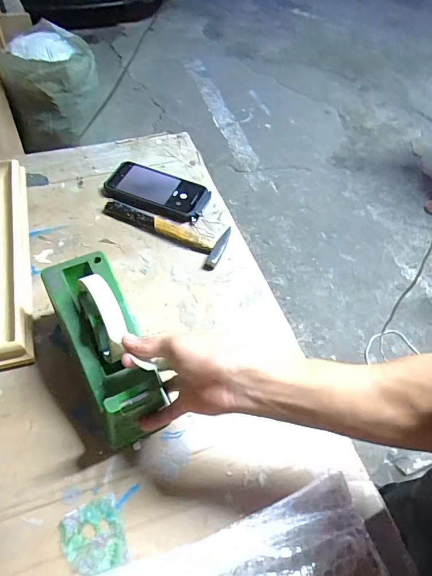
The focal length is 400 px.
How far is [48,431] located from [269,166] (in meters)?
1.82

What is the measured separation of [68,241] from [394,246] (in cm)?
154.4

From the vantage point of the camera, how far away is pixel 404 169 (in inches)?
80.37

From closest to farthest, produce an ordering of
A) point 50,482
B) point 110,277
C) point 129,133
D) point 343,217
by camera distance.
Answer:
point 50,482 → point 110,277 → point 343,217 → point 129,133

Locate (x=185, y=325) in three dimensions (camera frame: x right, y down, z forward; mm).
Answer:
(-41, 50, 536)

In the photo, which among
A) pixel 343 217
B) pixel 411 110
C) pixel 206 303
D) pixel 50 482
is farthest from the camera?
pixel 411 110

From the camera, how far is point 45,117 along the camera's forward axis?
1378mm

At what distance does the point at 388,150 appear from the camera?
2.16m

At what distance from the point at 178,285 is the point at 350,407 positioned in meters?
0.32

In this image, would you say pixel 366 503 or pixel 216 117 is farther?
pixel 216 117

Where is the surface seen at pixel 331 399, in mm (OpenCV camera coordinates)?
(94, 91, 325)

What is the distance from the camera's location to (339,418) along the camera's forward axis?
32.4 cm

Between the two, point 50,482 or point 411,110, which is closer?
point 50,482

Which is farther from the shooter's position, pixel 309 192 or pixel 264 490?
pixel 309 192

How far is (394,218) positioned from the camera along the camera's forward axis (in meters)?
1.87

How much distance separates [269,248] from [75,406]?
131.5 centimetres

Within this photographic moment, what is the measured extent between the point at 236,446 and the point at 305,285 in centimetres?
120.0

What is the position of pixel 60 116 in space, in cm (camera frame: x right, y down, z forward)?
(-53.8, -59.3, 138.3)

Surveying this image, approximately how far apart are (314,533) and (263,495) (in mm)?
72

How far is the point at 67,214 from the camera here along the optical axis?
2.109ft

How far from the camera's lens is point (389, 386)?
32.1 centimetres

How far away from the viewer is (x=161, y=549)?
1.266ft

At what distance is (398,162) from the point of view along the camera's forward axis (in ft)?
6.83
